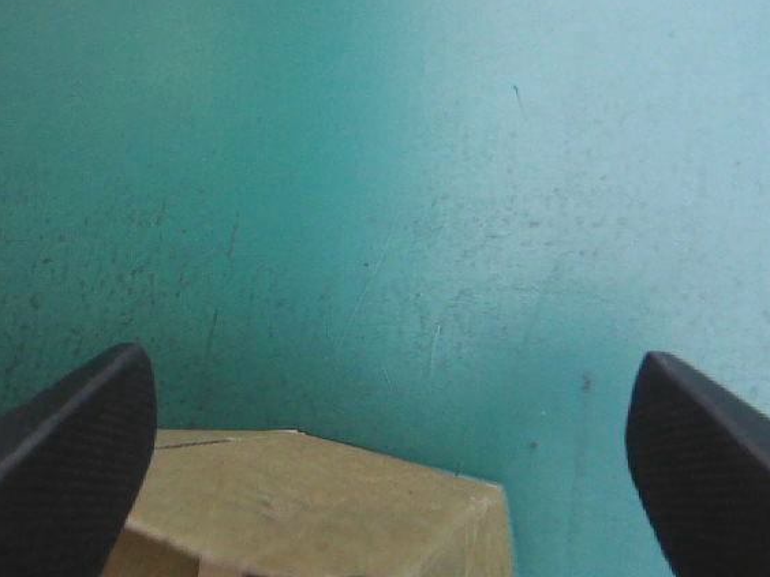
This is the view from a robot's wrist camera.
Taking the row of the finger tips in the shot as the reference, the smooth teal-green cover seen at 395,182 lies above it.
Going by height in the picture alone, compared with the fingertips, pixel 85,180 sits higher.
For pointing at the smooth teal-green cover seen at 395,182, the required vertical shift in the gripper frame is down.
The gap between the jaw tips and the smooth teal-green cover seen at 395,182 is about 23.3 cm.
